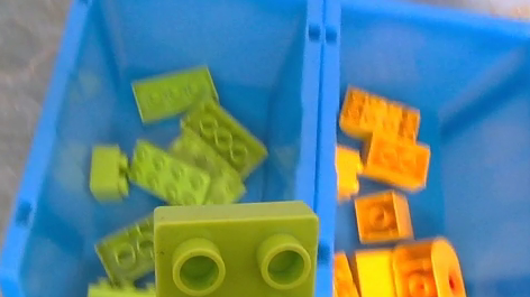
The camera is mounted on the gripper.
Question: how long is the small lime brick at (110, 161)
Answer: 39 mm

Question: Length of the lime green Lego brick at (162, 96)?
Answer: 63 mm

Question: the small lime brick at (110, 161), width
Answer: 25 mm

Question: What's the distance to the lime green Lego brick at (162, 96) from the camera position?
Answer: 350 mm

